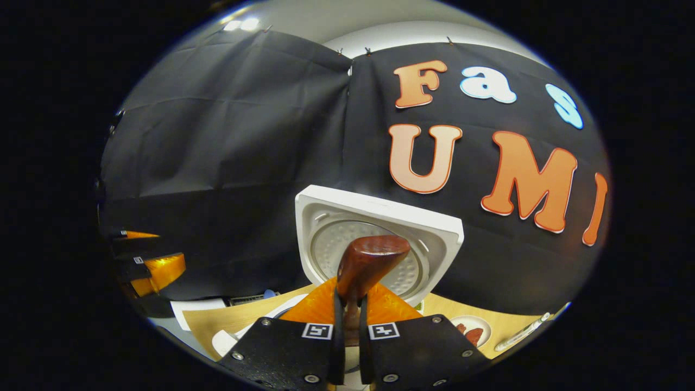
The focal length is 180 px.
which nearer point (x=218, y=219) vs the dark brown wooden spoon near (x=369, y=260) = the dark brown wooden spoon near (x=369, y=260)
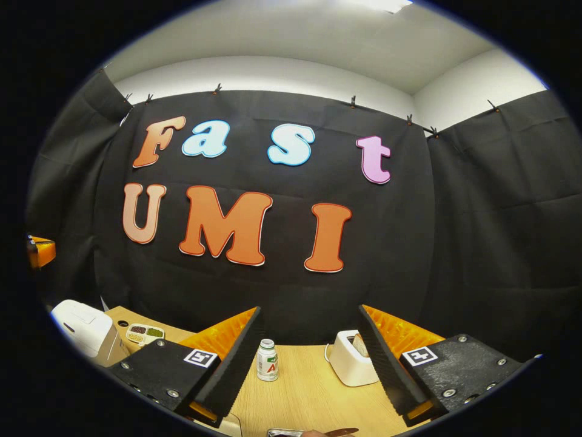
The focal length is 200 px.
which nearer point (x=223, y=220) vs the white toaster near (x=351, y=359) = the white toaster near (x=351, y=359)
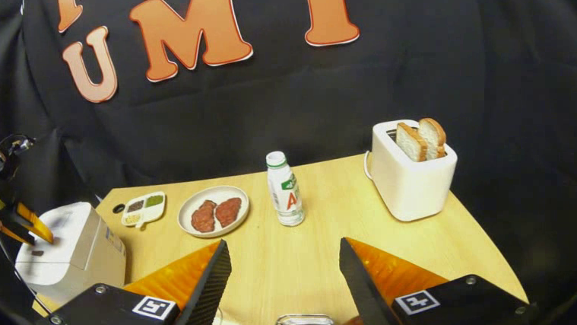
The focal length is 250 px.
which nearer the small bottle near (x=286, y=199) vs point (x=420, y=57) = the small bottle near (x=286, y=199)
